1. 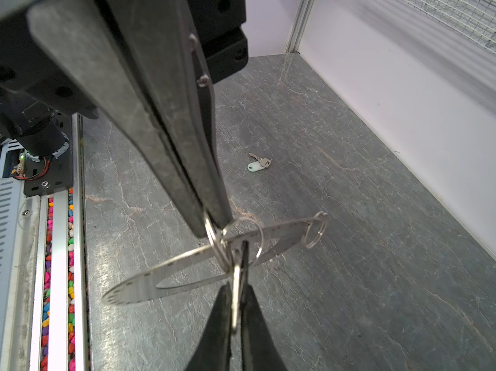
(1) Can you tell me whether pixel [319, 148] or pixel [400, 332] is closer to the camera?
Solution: pixel [400, 332]
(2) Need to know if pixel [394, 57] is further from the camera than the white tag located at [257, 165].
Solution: yes
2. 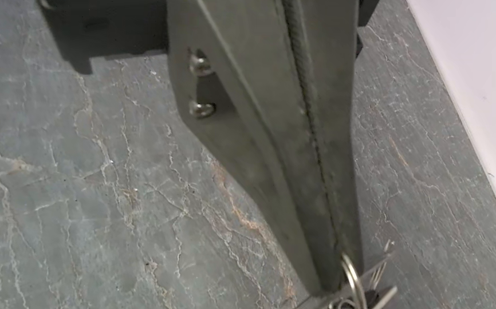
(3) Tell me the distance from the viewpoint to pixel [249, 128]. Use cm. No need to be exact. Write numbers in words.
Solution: ten centimetres
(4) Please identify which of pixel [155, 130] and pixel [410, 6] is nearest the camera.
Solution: pixel [155, 130]
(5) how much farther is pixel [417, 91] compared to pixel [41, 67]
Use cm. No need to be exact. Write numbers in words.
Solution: nineteen centimetres
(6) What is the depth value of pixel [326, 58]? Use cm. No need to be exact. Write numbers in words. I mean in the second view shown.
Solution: nine centimetres
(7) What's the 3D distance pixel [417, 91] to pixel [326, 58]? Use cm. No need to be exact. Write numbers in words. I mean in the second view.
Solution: sixty-one centimetres
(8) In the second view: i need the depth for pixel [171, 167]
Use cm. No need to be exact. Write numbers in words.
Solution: forty-two centimetres
